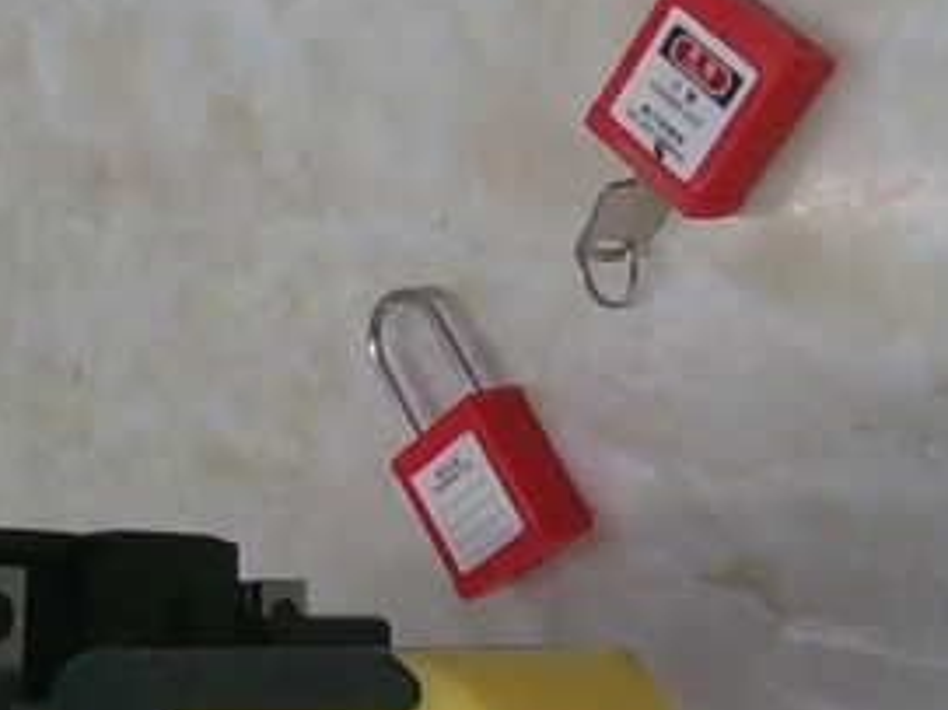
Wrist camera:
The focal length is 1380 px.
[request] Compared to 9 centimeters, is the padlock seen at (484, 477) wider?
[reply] No
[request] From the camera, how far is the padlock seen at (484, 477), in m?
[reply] 0.36 meters
